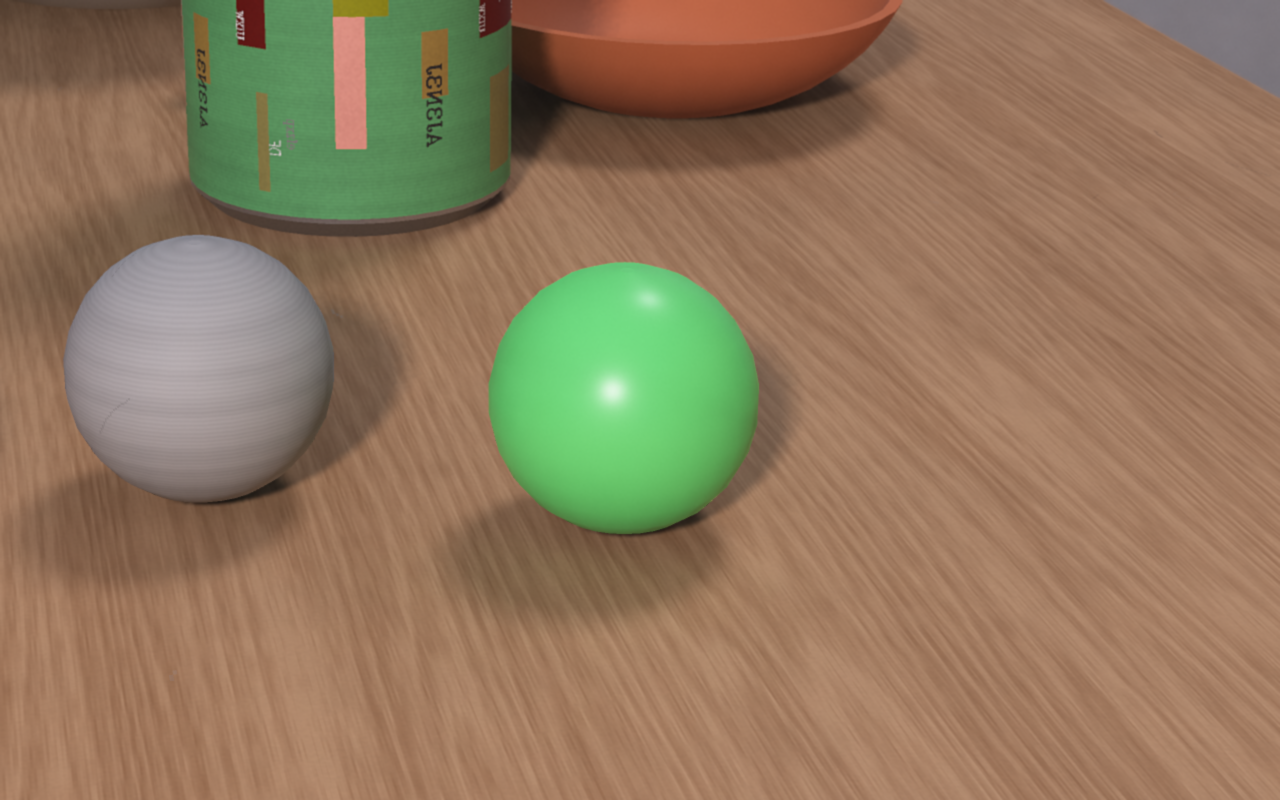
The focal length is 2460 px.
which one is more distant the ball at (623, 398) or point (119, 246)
Point (119, 246).
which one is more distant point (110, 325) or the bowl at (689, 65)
The bowl at (689, 65).
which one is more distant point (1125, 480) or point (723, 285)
Point (723, 285).
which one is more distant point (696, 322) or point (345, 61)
Point (345, 61).
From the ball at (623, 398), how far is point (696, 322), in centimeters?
1.6 cm.
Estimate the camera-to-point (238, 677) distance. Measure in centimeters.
32.3 cm.
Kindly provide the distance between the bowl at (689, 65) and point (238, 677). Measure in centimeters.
24.7 cm.
